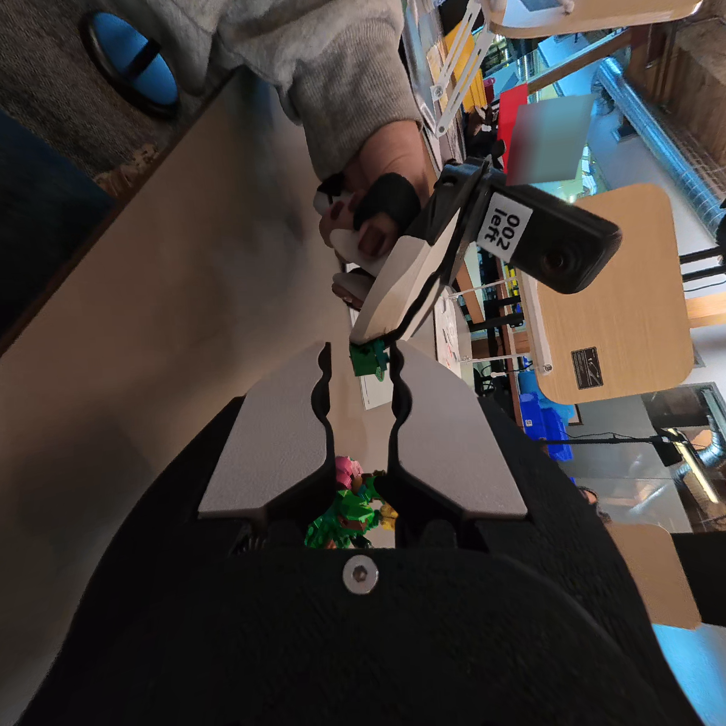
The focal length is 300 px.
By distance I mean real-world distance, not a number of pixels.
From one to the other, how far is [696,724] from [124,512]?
152 mm

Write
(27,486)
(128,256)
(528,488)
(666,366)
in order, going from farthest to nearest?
(666,366), (128,256), (27,486), (528,488)

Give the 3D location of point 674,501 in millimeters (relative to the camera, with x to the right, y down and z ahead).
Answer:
(2918, 1299, 2854)

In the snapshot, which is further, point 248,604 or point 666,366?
point 666,366

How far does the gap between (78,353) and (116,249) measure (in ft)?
0.15

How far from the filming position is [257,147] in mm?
213

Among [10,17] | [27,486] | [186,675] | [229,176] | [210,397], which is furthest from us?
[10,17]

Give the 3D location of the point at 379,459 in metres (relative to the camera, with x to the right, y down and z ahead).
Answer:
(0.015, 0.093, 0.293)

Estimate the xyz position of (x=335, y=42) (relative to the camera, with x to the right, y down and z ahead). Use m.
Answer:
(-0.016, -0.184, 0.175)

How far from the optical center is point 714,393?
3.06 metres

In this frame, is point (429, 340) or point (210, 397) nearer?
point (210, 397)

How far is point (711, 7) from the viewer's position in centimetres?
369.6

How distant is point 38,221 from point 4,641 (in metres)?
0.24

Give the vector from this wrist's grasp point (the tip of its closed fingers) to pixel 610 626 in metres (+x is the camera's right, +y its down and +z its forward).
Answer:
(0.039, 0.049, -0.097)

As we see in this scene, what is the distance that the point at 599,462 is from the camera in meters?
3.26

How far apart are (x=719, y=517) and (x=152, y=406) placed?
525.6 centimetres

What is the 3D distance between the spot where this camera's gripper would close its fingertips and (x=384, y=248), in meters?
0.05

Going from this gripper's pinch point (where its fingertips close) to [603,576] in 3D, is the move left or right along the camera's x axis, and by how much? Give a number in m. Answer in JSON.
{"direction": "right", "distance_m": 0.042}

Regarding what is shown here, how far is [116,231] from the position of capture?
12.7 centimetres

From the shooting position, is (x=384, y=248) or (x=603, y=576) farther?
(x=384, y=248)

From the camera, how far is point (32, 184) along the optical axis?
20.1 centimetres

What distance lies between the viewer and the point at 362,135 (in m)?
0.19

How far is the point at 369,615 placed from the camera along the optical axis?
0.04 meters

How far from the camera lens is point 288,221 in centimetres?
23.0

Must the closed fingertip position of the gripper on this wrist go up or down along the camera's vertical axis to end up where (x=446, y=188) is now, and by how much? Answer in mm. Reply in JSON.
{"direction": "up", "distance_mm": 76}

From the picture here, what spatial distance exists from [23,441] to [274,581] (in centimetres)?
10.3

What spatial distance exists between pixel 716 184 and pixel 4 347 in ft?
17.40
